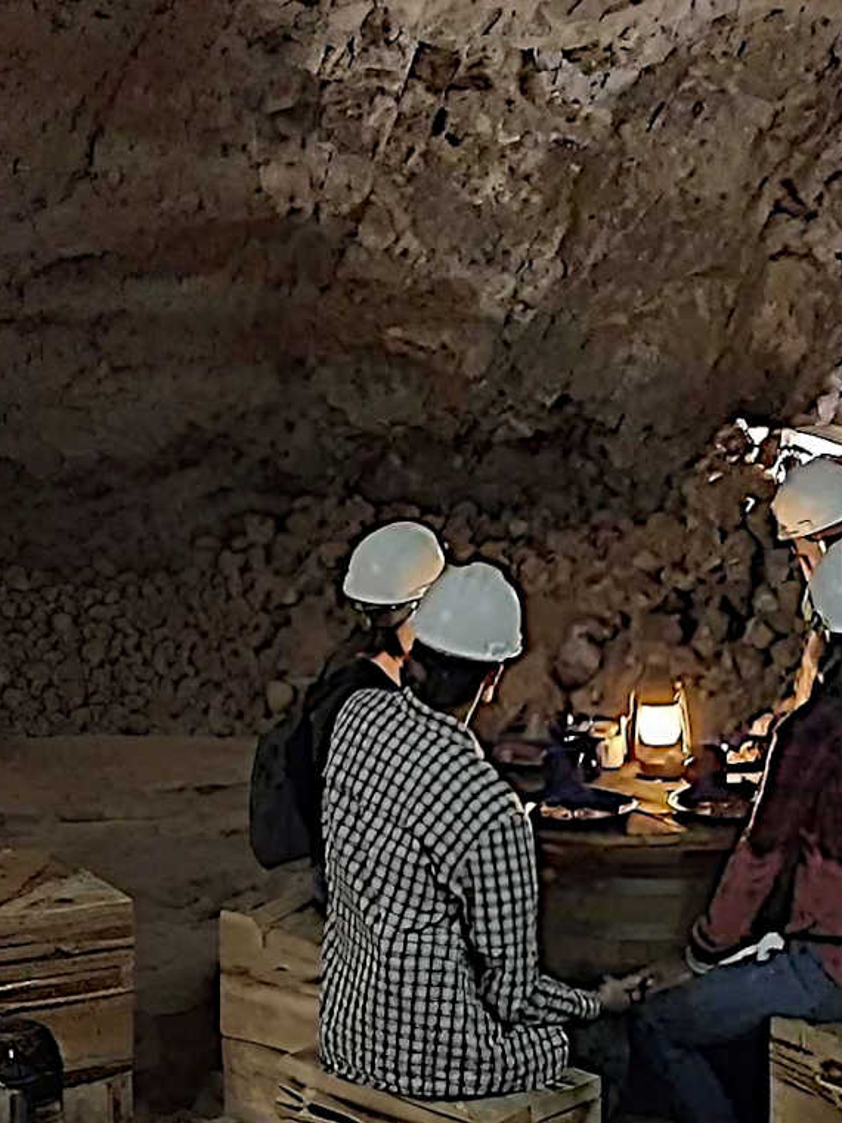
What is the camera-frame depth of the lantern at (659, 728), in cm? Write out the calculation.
Opposite edges: (660, 678), (659, 778)
Actual size across the view ~ 25.8 cm
Size in the image = sqrt((660 - 659)**2 + (778 - 678)**2) = 100 px
Focal length ~ 2200 px
Depth = focal length * actual size / size in the image = 2200 * 25.8 / 100 = 567.6 cm
